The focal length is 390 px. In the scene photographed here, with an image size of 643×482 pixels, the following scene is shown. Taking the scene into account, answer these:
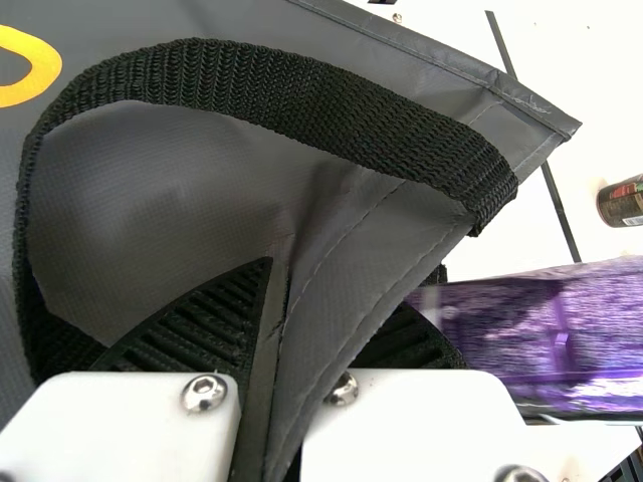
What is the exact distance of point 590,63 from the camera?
613mm

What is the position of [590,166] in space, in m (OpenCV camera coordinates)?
(0.388, -0.099, 0.560)

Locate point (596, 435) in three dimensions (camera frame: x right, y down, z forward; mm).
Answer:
(328, 240, 463)

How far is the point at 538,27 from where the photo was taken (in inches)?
22.52

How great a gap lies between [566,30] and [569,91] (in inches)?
4.39

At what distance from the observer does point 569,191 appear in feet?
1.734

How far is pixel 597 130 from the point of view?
585 mm

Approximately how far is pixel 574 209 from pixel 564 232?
0.044 m

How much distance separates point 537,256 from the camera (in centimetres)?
47.9

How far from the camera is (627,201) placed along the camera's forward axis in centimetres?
50.6

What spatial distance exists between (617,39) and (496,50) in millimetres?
314

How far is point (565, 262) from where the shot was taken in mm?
498

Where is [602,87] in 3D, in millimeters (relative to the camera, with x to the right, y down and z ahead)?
(444, -233, 614)

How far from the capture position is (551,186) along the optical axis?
516 mm

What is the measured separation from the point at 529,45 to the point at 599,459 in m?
0.545

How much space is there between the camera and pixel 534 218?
0.490 meters
